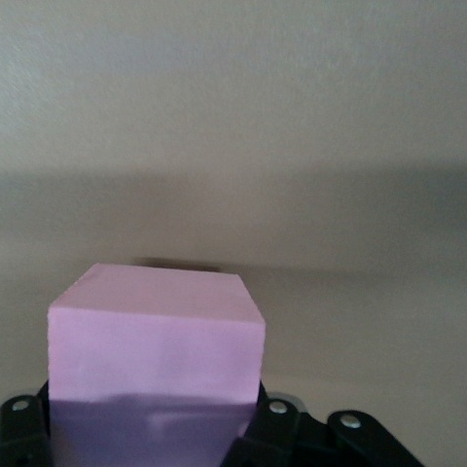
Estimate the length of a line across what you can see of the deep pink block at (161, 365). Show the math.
Physical size ≈ 6.0 cm
Endpoints: (49, 365), (260, 365)
Size in pixels = 260 - 49 = 211 px
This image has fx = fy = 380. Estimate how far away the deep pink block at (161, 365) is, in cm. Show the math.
Distance = focal length × physical size / size in pixels = 380 × 6.0 / 211 = 10.8 cm
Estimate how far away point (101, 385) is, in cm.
10.6
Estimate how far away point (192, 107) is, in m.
0.16
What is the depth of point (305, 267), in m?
0.18
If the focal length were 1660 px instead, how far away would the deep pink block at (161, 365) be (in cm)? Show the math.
Distance = focal length × physical size / size in pixels = 1660 × 6.0 / 211 = 47.2 cm
